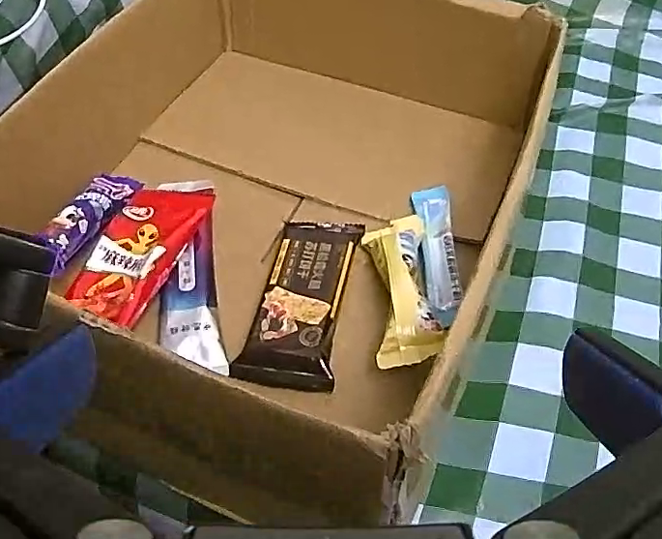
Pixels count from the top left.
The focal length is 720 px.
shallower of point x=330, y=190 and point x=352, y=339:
point x=352, y=339
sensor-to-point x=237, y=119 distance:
534 mm
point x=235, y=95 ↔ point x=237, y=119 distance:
30 mm
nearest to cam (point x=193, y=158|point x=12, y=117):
point x=12, y=117
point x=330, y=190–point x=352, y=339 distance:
124 mm
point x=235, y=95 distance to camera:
553 mm
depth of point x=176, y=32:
515 mm
